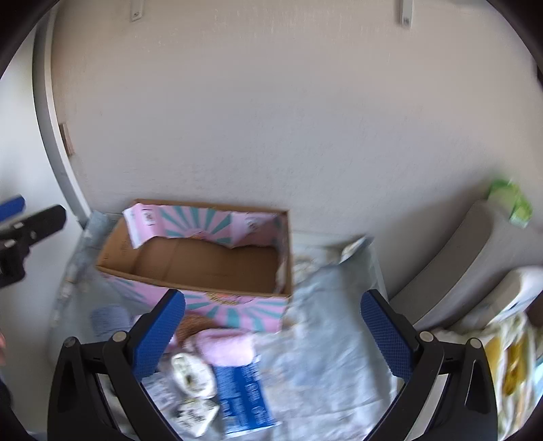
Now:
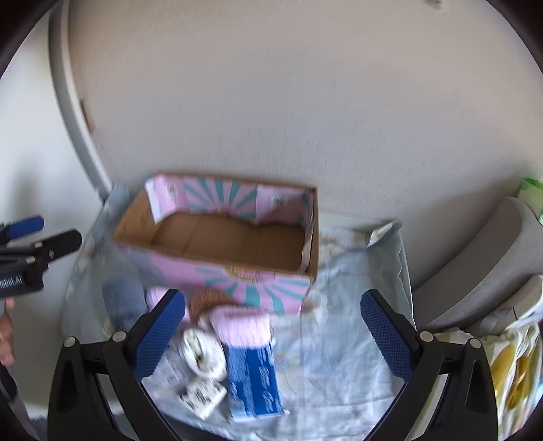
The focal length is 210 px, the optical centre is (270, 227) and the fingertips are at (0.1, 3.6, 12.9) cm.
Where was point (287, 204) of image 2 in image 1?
[261, 228]
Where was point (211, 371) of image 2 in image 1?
[202, 391]
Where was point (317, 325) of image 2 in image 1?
[297, 340]
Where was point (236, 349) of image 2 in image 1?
[223, 368]
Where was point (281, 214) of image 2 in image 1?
[255, 237]
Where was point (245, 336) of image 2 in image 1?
[230, 355]
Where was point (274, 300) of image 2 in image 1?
[254, 320]
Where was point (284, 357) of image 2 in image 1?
[269, 372]
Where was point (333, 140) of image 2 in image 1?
[302, 164]
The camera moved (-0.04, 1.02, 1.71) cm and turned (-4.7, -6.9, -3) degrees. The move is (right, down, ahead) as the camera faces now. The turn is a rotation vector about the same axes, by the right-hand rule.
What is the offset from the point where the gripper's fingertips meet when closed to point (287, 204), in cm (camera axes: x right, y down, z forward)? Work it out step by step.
In image 1: (261, 228)
Lens distortion: small
Without the rotation = (261, 228) rotated by (4.7, 6.9, 3) degrees = (287, 211)
Parallax in y = 211 - 204 = 7 px, too small to triangulate
Estimated depth ≈ 37.0 cm
Right of the camera = (x - centre x) · depth / focal length = (287 - 270) · 37.0 / 210 = 3.0 cm
Down from the camera = (y - centre y) · depth / focal length = (204 - 227) · 37.0 / 210 = -4.1 cm
From the fingertips = (right, down, depth) - fingertips = (3.0, -4.1, 37.0) - (0.1, 3.6, 12.9) = (2.9, -7.7, 24.1) cm
Is that point where the fingertips would close? no
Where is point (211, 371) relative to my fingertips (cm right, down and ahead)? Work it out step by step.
In image 1: (202, 391)
Lens distortion: too large to triangulate
Estimated depth ≈ 22.7 cm
Right of the camera ≈ -7.9 cm
Down from the camera ≈ 19.5 cm
From the fingertips = (right, down, depth) - fingertips = (-7.9, 19.5, 22.7) - (0.1, 3.6, 12.9) = (-8.0, 15.9, 9.8) cm
Is that point where the fingertips would close? no
